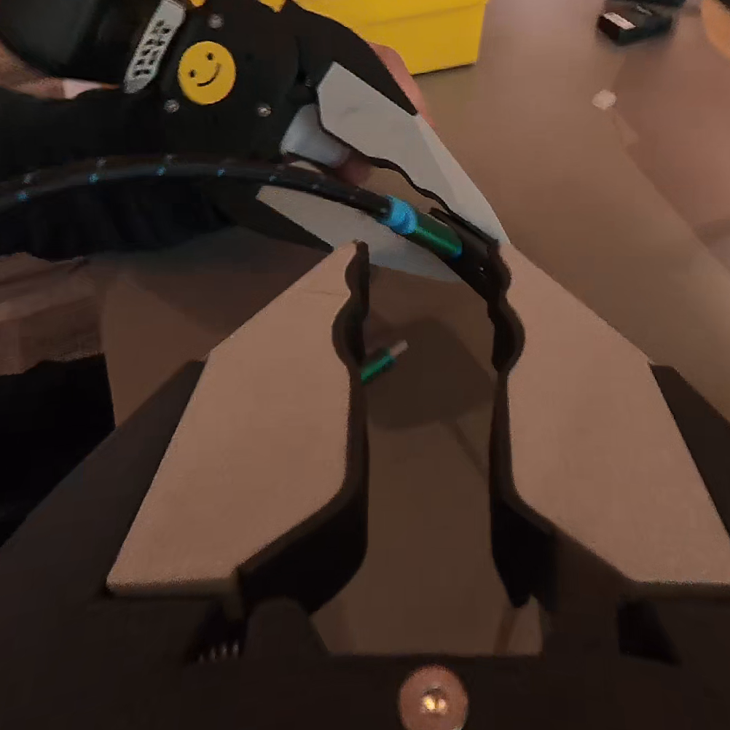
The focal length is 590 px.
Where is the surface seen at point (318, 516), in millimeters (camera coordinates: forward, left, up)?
(73, 5, -17)

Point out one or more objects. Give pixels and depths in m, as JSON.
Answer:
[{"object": "loose green plug", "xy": [382, 360], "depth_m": 0.307}]

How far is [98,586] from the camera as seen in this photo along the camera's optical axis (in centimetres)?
6.9

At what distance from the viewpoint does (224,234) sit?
373mm

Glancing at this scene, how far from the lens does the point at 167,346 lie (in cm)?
32.9

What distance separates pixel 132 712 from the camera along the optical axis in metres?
0.055

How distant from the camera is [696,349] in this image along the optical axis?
298 mm

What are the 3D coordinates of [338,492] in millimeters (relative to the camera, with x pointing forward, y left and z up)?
(76, 3, -15)

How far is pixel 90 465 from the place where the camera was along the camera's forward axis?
0.082 meters

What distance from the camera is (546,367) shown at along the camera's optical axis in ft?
0.301

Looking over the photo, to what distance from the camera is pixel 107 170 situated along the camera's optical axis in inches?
6.03
